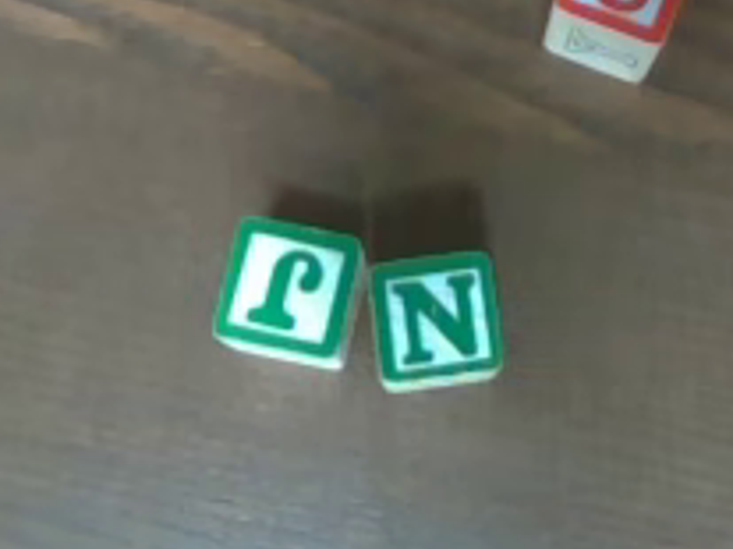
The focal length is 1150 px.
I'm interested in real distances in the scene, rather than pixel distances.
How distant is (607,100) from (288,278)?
0.103m

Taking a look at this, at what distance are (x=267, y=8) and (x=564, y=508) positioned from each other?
15.7cm

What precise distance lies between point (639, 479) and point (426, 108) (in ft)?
0.376

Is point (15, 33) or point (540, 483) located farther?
point (15, 33)

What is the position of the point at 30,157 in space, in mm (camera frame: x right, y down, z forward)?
(-87, -31, 318)

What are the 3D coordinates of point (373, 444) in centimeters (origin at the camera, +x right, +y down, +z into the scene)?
(0.3, 4.3, 30.1)

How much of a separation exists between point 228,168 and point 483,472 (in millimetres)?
105

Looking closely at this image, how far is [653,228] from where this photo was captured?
306 millimetres

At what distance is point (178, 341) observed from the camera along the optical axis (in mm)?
308

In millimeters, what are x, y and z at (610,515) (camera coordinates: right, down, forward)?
(64, 62, 295)

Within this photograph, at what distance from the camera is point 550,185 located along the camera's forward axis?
30.9 cm

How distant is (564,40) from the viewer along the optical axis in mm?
304

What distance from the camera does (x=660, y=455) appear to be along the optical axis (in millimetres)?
296

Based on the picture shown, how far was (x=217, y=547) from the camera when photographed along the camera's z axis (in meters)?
0.299

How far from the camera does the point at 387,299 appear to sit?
0.905 feet

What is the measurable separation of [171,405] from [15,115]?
8.9 cm

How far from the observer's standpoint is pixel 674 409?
0.298m

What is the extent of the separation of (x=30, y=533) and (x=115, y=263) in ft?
0.230

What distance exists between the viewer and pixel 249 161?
31.5cm

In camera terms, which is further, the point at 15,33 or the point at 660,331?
the point at 15,33
